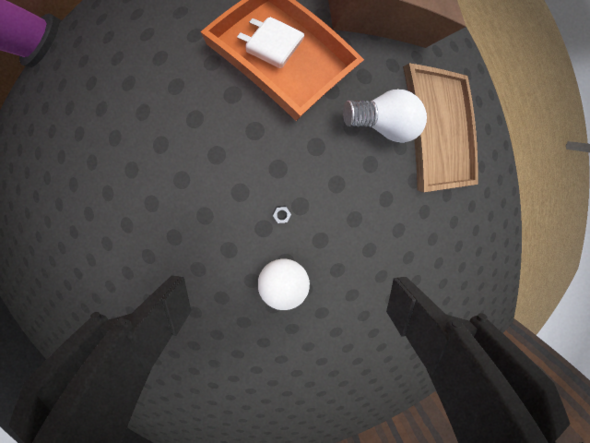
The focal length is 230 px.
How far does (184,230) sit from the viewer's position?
9.03 inches

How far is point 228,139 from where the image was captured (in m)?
0.21

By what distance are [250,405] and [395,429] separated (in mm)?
408

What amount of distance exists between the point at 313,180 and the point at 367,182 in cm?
6.1

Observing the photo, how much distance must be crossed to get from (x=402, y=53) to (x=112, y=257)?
43.7cm

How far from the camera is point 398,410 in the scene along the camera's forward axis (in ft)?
1.36

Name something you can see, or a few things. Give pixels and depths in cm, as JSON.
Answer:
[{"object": "plug", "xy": [272, 41], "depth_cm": 17.1}, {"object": "tray", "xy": [302, 64], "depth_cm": 19.8}, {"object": "ball", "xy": [283, 284], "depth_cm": 20.6}, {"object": "bulb", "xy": [389, 114], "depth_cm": 18.2}, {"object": "nut", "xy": [281, 219], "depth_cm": 23.7}]

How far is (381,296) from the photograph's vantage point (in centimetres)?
28.8

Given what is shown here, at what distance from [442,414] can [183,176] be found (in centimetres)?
73.6

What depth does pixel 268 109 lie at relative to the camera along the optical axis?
0.689 feet

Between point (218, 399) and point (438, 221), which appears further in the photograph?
point (218, 399)

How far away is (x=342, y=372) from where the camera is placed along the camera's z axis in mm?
323

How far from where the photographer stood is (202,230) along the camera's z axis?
0.23 metres

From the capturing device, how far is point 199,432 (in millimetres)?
346

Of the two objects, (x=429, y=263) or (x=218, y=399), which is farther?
(x=218, y=399)

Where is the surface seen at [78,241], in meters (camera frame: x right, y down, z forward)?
(-0.287, 0.026, 0.210)

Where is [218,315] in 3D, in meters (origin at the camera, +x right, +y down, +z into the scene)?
(-0.096, 0.117, 0.262)

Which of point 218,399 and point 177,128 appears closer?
point 177,128
